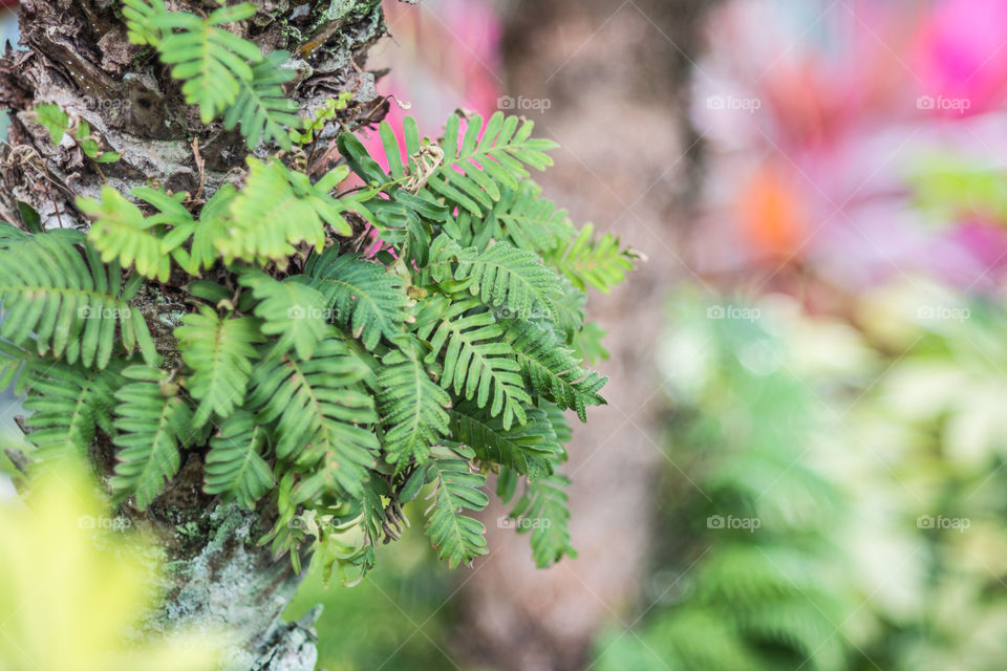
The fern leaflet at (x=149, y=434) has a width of 3.2 cm.
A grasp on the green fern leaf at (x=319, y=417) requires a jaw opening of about 4.5 cm.
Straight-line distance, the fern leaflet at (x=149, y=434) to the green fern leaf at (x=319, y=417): 7.0 cm.
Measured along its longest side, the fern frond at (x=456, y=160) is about 10.3 cm.
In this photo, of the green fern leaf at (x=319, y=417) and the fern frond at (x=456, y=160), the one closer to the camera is the green fern leaf.
